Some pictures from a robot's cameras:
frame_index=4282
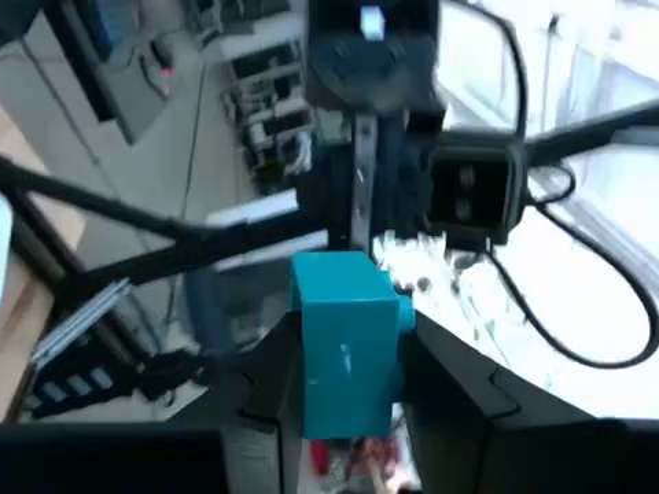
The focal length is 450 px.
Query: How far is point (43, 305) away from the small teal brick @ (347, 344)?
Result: 0.63 m.
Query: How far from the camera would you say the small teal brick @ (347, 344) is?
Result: 0.09 m.
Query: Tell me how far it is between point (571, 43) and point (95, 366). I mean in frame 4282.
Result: 3.30 m.
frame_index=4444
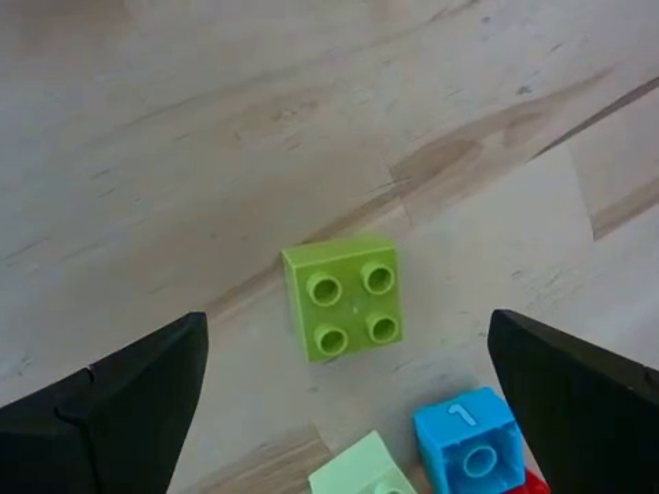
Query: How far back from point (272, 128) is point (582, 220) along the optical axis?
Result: 0.04 m.
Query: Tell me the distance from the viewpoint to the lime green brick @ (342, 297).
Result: 0.13 m.
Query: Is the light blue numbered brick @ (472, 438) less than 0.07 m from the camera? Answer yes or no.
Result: No.
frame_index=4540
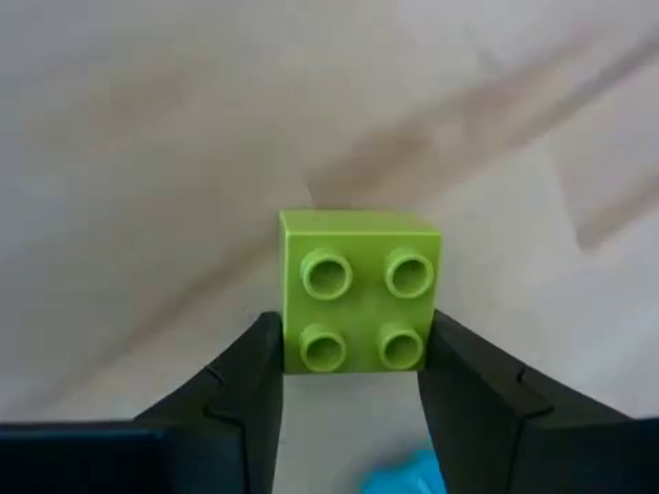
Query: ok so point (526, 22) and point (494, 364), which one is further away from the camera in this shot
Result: Point (526, 22).
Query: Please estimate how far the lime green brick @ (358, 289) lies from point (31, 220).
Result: 0.07 m.
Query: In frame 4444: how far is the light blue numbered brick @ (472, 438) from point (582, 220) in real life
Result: 0.09 m.
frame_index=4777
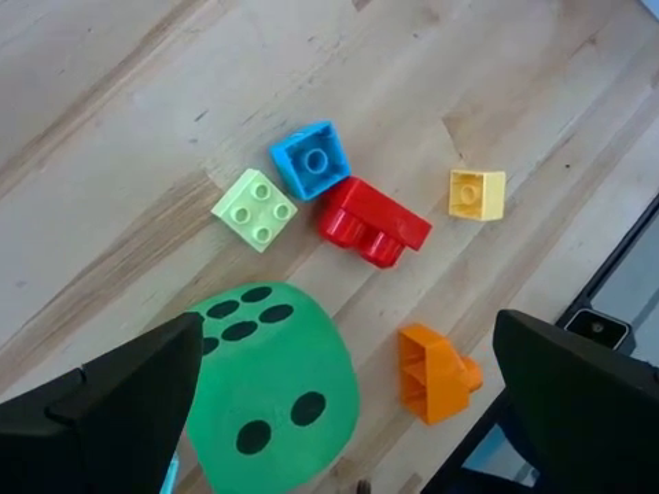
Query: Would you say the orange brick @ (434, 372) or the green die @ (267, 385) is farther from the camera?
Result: The orange brick.
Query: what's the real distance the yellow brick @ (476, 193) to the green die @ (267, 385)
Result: 0.19 m.
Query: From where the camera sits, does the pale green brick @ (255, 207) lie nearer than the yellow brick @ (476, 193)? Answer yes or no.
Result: Yes.
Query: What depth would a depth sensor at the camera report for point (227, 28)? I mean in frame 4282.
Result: 4.88 m.
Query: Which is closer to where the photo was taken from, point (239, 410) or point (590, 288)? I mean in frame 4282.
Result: Point (239, 410).
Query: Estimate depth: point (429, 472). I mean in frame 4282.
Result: 0.08 m.
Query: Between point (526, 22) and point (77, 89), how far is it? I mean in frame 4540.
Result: 0.10 m.
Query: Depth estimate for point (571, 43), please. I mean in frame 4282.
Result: 2.90 m.
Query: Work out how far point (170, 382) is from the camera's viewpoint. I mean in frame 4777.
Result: 0.09 m.
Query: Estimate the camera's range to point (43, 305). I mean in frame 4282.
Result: 0.58 m.
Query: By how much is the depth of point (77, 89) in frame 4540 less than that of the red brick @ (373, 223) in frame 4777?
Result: 0.17 m.
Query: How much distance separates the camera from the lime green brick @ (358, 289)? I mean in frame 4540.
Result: 0.09 m.
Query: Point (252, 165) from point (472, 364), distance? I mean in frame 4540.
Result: 0.06 m.
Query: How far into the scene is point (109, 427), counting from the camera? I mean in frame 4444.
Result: 0.06 m.
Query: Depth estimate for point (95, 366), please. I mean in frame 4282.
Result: 0.69 m.
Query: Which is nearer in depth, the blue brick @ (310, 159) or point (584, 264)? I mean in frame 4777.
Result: The blue brick @ (310, 159).
